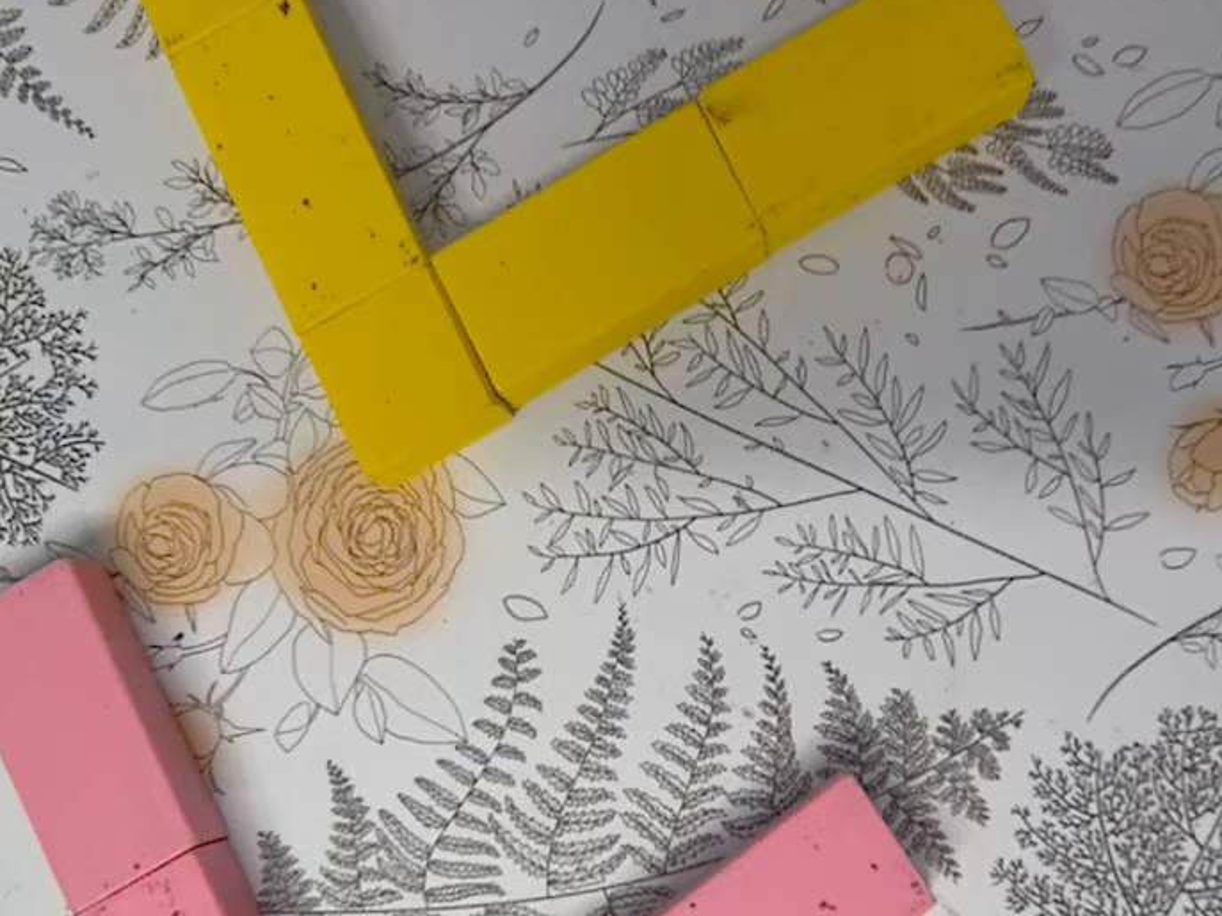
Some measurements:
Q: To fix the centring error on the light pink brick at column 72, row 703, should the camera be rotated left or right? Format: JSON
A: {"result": "left"}
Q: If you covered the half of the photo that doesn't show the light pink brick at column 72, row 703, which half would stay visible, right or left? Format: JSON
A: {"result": "left"}
